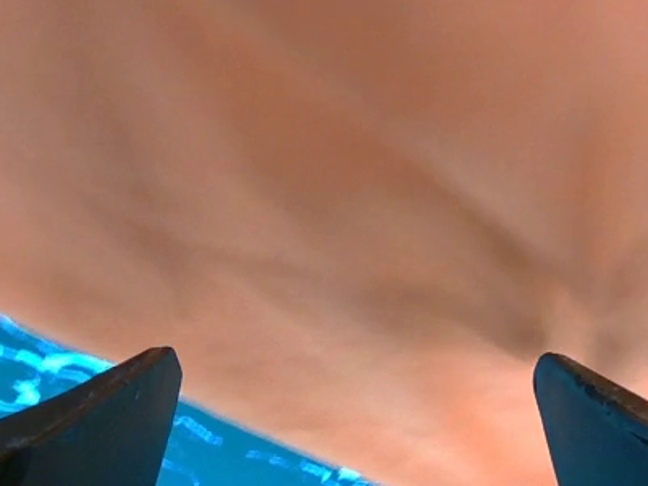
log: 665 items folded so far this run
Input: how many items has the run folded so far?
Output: 665 items
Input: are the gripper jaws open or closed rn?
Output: open
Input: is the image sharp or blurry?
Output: blurry, soft focus
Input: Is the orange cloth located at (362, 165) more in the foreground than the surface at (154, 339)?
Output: Yes.
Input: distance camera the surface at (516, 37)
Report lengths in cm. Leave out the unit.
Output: 10.0
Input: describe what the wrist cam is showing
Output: Two dark gripper fingers in the lower corners in front of a blurry, creased orange-tan surface that looks like cloth, with a bright blue patch with pale marks at lower left.
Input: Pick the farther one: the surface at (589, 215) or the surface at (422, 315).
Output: surface at (422, 315)
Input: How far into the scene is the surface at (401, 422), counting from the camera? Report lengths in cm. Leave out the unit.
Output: 18.6
